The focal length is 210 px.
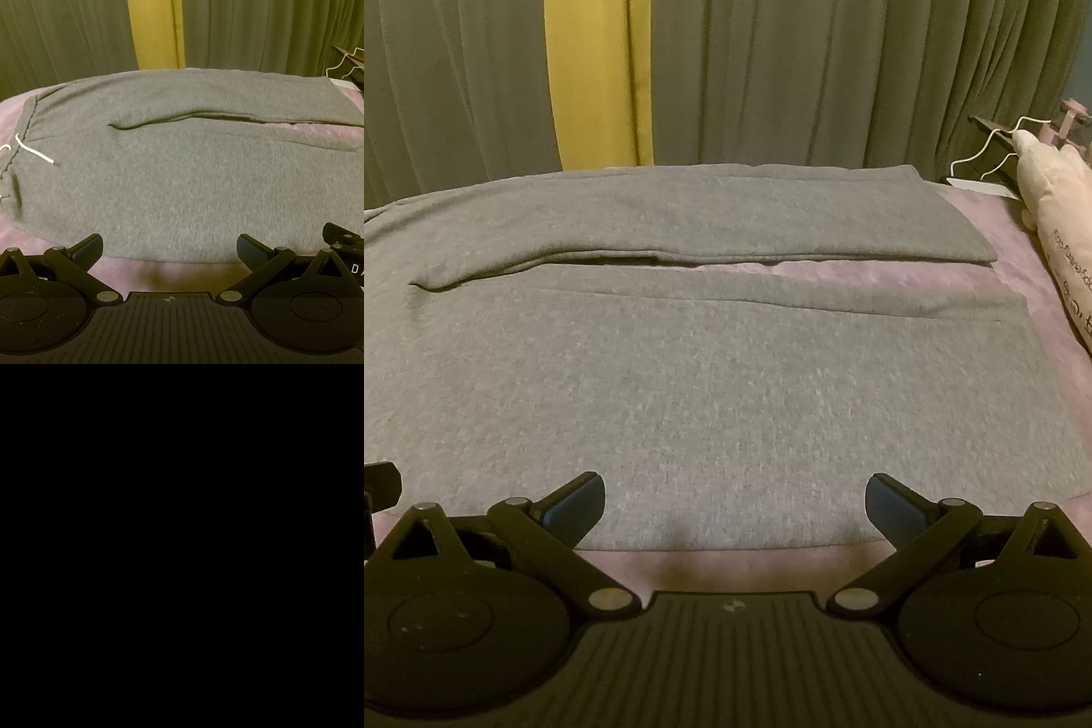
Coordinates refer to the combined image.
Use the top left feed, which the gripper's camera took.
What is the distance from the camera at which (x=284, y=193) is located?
338 mm

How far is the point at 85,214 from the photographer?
30.6 cm

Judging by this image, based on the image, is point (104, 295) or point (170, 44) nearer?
point (104, 295)

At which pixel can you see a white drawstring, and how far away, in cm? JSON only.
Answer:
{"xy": [34, 152], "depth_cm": 36.0}

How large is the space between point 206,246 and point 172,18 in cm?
117.5

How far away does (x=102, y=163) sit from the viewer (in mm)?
354

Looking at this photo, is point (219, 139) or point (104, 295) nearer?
point (104, 295)

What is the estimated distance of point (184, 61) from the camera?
1.15 metres

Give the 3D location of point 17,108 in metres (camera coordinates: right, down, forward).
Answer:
(-0.537, -0.247, 0.495)

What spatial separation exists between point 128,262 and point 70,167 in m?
0.21

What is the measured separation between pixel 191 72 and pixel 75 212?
0.50 m

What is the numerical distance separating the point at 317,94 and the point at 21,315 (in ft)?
2.50

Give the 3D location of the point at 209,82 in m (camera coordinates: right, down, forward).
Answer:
(0.077, -0.272, 0.521)

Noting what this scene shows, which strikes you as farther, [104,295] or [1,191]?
[1,191]

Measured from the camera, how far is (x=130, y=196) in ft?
1.07

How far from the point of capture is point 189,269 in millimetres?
271

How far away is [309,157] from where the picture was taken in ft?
1.25

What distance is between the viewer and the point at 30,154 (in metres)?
0.36
